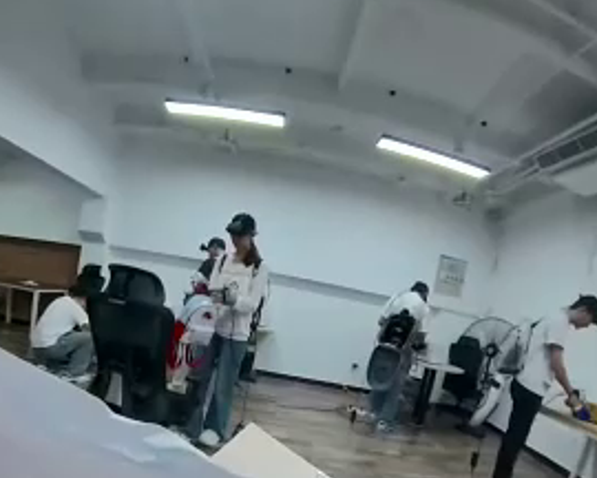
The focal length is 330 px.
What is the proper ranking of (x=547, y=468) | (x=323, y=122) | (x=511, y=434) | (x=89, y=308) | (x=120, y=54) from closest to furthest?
(x=89, y=308)
(x=511, y=434)
(x=547, y=468)
(x=120, y=54)
(x=323, y=122)

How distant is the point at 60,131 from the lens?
3336 mm

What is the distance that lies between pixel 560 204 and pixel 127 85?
5.17 meters

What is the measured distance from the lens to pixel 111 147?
446.6 centimetres

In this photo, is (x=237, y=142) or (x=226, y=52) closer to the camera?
(x=226, y=52)

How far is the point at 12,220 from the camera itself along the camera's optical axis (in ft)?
14.51

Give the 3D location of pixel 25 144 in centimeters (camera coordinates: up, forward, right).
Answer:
(109.8, 279.3, -264.0)

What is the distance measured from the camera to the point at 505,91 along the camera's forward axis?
305.8 cm

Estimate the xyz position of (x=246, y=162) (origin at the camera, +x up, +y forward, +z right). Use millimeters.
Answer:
(1083, 4761, -711)

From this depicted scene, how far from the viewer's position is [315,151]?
4.42 m

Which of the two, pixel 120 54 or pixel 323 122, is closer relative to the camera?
pixel 120 54

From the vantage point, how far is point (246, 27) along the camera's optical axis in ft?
9.97

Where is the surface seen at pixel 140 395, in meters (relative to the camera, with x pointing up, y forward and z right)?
(-0.709, 1.340, -0.751)

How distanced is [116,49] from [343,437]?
4664mm

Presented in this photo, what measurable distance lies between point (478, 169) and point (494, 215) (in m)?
1.81

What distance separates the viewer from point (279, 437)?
2423 millimetres

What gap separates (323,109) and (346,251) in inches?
72.95

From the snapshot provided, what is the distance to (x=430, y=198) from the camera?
15.733 ft

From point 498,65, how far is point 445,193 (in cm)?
224.1

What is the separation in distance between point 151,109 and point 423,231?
4.05 m

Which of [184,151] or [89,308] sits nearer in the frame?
[89,308]

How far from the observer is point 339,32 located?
2.97 meters

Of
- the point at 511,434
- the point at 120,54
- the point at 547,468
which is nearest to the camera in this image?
the point at 511,434
